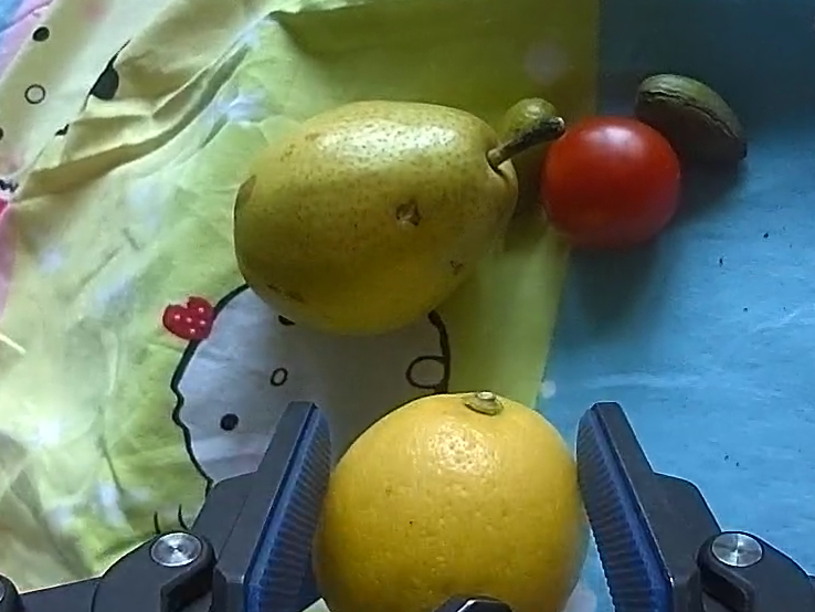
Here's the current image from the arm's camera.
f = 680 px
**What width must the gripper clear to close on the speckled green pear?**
6.1 cm

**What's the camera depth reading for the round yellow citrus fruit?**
10.5 cm

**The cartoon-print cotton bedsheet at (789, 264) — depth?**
14.4 cm

